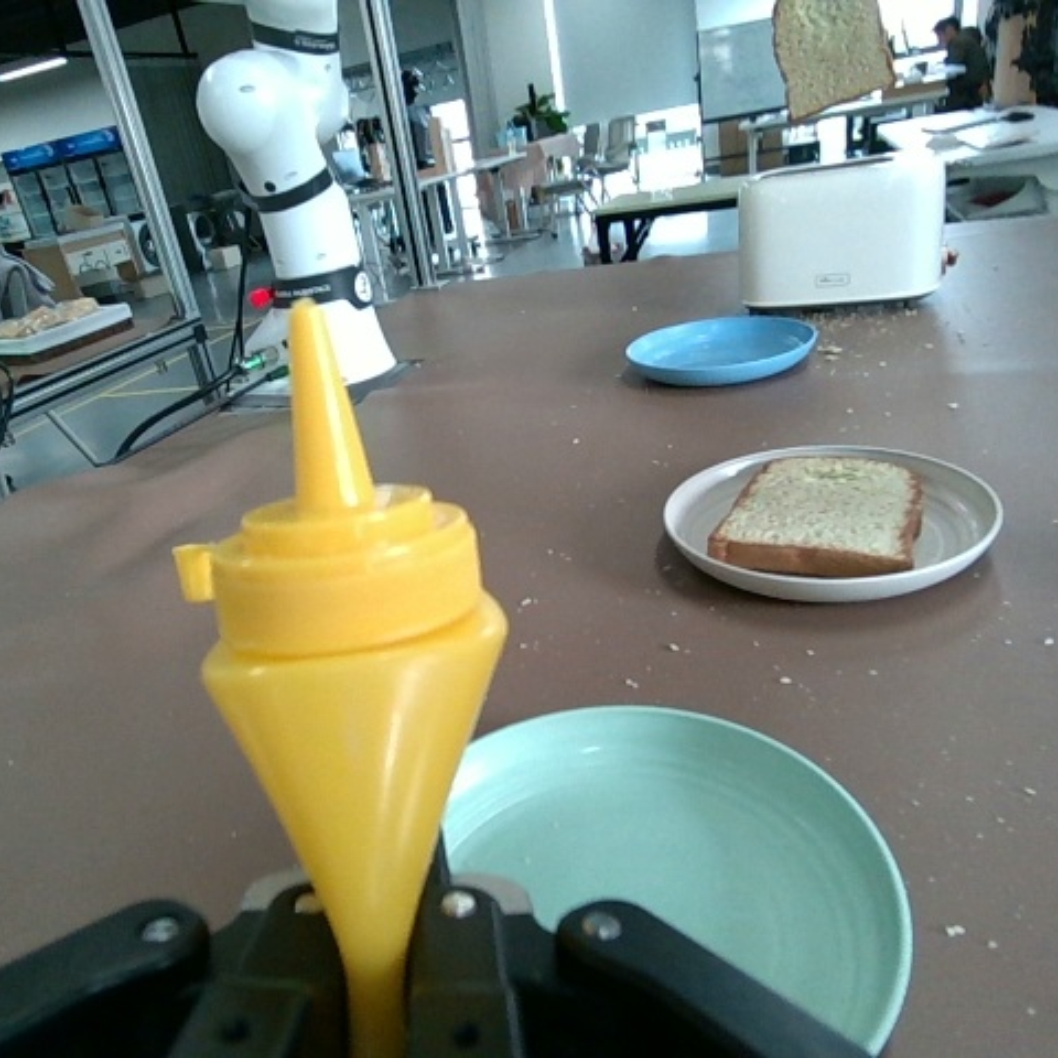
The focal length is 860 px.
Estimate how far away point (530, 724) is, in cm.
39.5
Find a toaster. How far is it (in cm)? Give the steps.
Position in the image: (847, 232)
Edges: (838, 163), (847, 301)
Size in pixels = √((847 − 838)² + (301 − 163)²) = 138 px
Actual size ≈ 15.7 cm
Depth = focal length × actual size / size in pixels = 860 × 15.7 / 138 = 97.8 cm
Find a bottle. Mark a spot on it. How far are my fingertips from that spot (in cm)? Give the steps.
Where the fingertips would meet: pixel (403, 843), depth ≈ 16.4 cm
Bottle: pixel (349, 666), depth ≈ 11.1 cm
Forward = object depth − fingertip depth = 11.1 − 16.4 = -5.3 cm
Right of the fingertips ≈ -0.4 cm
Down from the fingertips ≈ -4.2 cm
Distance = √(forward² + right² + down²) = √((-5.3)² + (-0.4)² + (-4.2)²) = 6.8 cm
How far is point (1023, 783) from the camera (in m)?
0.348
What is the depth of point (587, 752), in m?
0.390
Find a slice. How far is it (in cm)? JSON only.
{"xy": [814, 516], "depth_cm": 53.3}
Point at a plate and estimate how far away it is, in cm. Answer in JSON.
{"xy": [962, 527], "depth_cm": 51.3}
